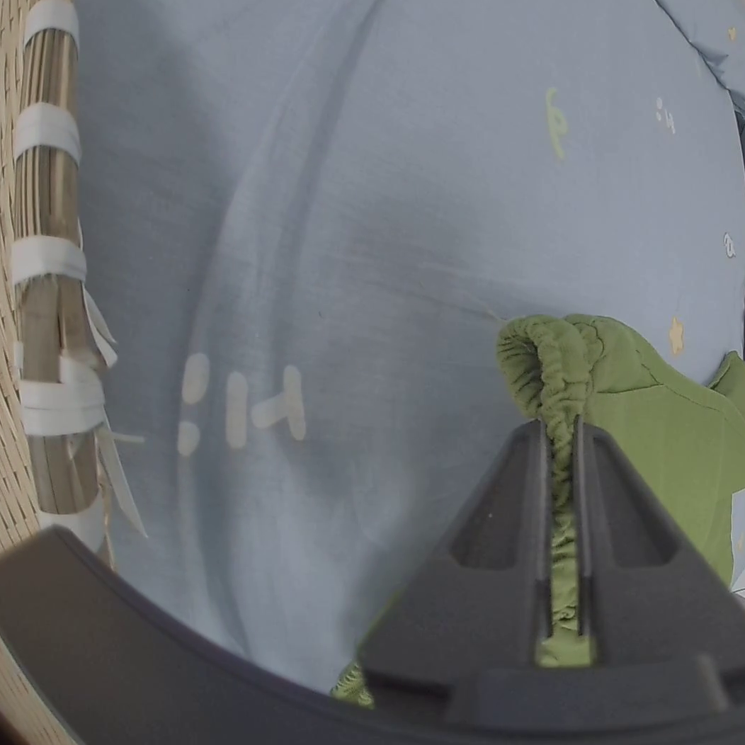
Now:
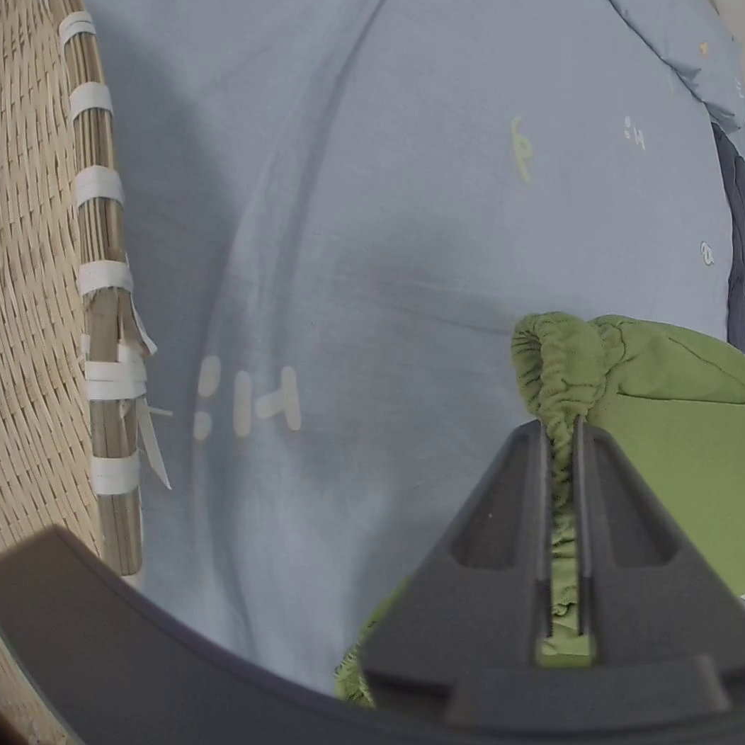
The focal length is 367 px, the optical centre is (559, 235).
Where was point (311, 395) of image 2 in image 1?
[317, 398]
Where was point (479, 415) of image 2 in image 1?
[505, 416]
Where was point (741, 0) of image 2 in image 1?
out of view
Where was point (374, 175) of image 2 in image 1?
[396, 142]
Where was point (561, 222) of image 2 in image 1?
[594, 205]
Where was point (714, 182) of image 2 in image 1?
[736, 172]
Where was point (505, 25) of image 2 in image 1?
out of view
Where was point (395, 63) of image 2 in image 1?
[423, 18]
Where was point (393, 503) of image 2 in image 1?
[410, 516]
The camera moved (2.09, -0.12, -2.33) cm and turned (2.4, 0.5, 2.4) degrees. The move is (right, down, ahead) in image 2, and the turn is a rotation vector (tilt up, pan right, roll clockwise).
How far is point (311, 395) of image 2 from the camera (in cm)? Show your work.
Match in image 1: (317, 398)
Lens distortion: too large to triangulate
Depth ≈ 13.3 cm
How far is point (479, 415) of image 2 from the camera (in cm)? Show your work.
Match in image 1: (505, 416)
Lens distortion: too large to triangulate
Depth ≈ 19.7 cm
